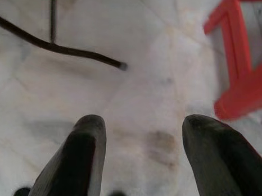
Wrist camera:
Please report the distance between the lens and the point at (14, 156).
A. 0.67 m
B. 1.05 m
A
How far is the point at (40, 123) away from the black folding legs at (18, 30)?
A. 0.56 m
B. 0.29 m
B
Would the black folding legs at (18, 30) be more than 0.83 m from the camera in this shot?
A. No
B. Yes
A
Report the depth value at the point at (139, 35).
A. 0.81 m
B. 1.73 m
A
